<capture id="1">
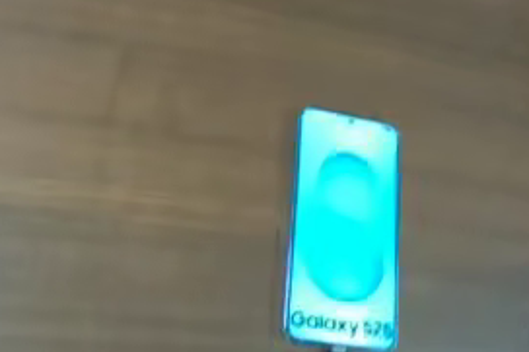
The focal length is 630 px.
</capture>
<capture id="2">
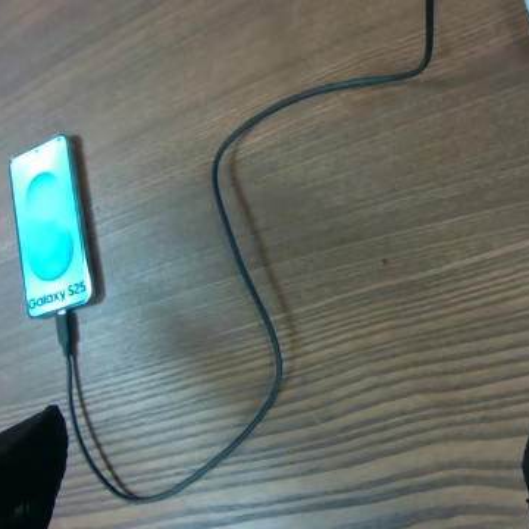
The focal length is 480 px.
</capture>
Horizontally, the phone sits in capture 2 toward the left.
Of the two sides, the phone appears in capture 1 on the right.
